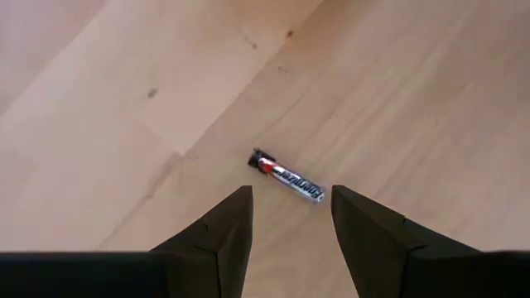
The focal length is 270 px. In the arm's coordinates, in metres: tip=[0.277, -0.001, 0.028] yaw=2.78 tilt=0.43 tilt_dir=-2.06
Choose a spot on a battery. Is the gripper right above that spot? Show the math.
Battery: at (262, 161)
Going straight down, the gripper lands at: (282, 192)
Error right in the image ~ -0.011 m
Error up in the image ~ 0.017 m
Image right, in the arm's axes = (cos(yaw), sin(yaw)) = (cos(2.78), sin(2.78)) = (-0.935, 0.354)
Image up, in the arm's axes = (-sin(yaw), cos(yaw)) = (-0.354, -0.935)
Move = error right * image right + error up * image up = -0.011 * (-0.935, 0.354) + 0.017 * (-0.354, -0.935) = (0.004, -0.020) m
Goal = tip + move = (0.277, -0.001) + (0.004, -0.020) = (0.281, -0.021) m
Length of the move = sqrt(0.004**2 + (-0.020)**2) = 0.02040 m
Lined up (within 0.02 m)? 0.02040 >= 0.02, so no
